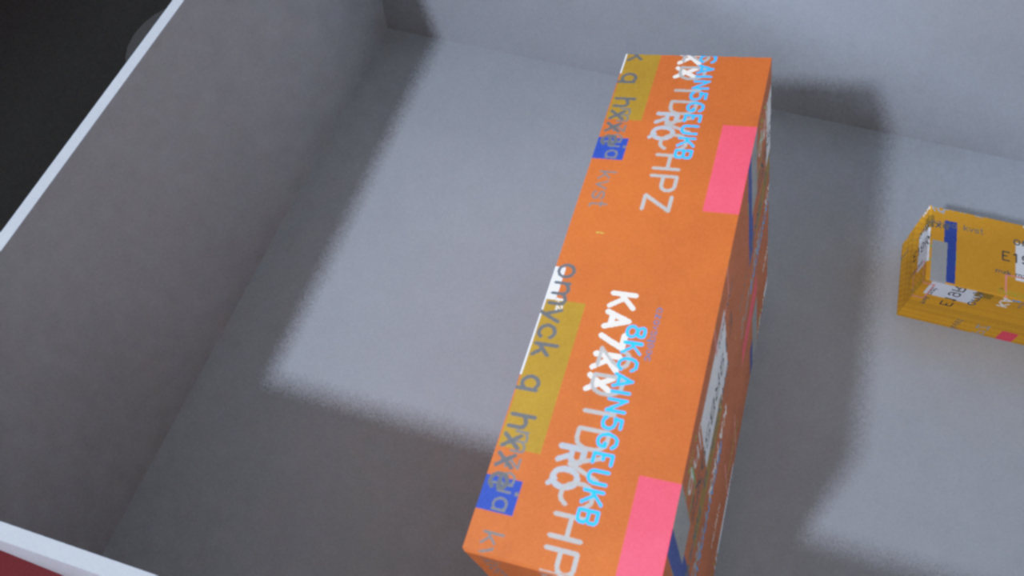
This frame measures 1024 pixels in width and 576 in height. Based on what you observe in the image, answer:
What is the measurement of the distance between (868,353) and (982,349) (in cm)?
6.2

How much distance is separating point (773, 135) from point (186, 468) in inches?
15.75

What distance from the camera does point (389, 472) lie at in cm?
42.3

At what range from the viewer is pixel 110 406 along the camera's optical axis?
38.1 cm

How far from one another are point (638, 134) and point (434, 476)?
0.21 m

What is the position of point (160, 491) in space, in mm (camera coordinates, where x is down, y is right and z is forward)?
(104, -179, 420)

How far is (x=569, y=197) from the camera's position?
19.98 inches

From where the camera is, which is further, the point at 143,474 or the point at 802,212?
the point at 802,212

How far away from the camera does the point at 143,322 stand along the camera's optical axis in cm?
38.9

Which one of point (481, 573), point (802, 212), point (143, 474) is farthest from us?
point (802, 212)

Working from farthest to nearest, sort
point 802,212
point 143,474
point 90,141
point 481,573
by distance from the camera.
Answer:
point 802,212, point 143,474, point 481,573, point 90,141

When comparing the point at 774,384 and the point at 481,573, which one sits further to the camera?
the point at 774,384

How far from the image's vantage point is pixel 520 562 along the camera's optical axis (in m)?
0.24

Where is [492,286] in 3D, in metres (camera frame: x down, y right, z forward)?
(-0.001, -0.011, 0.477)

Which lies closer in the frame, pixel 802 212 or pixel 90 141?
pixel 90 141

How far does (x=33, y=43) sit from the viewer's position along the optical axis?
57.4 cm

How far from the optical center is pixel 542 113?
1.778ft

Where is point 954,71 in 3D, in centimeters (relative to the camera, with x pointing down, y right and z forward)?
(-12.5, 25.5, 47.4)

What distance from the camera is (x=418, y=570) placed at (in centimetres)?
39.8

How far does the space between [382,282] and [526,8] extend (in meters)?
0.20

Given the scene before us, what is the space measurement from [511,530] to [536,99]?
36.1 centimetres

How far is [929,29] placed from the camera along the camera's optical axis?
17.96 inches

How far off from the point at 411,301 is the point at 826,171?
0.27 meters
